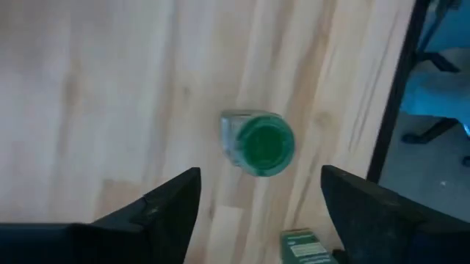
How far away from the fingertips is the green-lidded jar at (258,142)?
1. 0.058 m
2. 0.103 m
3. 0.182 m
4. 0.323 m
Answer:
1
